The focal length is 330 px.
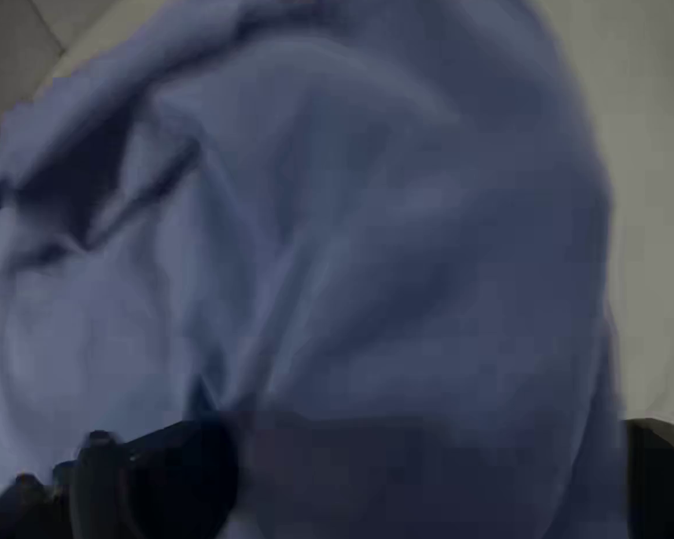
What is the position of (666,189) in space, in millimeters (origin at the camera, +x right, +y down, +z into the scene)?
(190, -49, 121)

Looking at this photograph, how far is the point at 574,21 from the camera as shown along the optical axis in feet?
0.602

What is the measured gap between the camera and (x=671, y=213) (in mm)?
116

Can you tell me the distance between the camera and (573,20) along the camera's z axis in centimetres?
18.4

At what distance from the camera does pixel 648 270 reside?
0.381 ft

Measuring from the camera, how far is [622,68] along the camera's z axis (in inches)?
6.18

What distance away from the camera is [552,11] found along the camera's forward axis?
0.191 m

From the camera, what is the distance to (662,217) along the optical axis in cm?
11.7

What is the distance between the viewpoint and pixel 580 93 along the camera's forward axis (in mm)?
167

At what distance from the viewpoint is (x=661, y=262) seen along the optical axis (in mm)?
113
